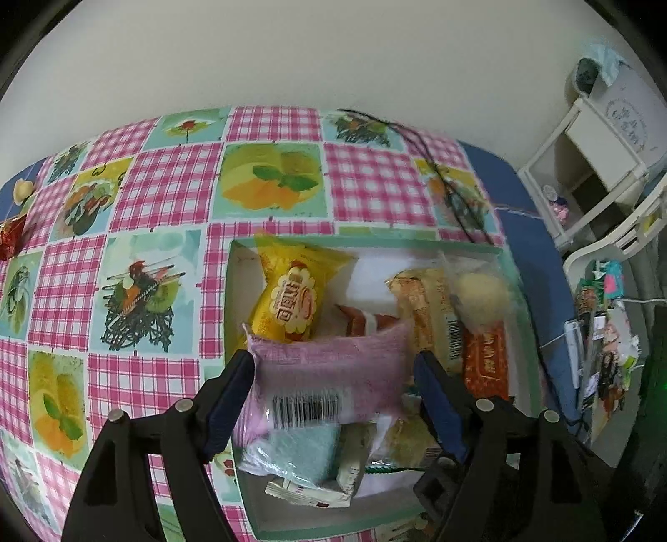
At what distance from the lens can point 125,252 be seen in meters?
0.189

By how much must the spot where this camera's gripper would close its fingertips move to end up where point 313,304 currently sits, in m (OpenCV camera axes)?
(-0.012, -0.023, 0.039)

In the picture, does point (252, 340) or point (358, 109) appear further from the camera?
point (358, 109)

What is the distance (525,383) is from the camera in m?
0.211

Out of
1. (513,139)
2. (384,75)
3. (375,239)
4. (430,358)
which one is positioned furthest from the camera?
(513,139)

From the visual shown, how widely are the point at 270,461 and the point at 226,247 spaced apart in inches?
6.96

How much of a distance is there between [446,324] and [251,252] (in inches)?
6.43

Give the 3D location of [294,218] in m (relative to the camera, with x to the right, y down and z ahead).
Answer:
(-0.036, -0.065, 0.238)

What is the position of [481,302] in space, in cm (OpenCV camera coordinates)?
(13.4, 1.4, 20.2)

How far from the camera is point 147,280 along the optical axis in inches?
7.37

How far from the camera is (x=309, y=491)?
135 millimetres

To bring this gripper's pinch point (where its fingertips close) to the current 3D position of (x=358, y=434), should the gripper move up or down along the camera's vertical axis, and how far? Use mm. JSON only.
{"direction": "down", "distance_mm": 71}

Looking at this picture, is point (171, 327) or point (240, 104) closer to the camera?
point (171, 327)

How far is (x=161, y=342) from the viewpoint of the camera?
0.173 m

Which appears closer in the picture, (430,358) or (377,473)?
(430,358)

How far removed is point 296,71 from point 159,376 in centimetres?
40.0

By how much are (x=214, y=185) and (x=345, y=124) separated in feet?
0.677

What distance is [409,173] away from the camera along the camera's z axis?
29.9 cm

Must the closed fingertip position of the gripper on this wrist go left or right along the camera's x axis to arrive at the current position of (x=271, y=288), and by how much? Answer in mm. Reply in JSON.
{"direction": "left", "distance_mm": 38}

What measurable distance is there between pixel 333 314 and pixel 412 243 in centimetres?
9.8

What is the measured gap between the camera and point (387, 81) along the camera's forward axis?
0.294 metres

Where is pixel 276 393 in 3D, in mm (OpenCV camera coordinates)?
(-23, 45, 99)

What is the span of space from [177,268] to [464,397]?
0.228 metres

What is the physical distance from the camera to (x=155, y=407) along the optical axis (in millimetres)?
151

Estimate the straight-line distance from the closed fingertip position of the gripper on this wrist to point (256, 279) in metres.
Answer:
0.098

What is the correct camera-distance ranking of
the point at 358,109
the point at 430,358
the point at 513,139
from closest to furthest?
the point at 430,358 → the point at 358,109 → the point at 513,139

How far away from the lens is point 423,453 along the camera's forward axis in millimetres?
159
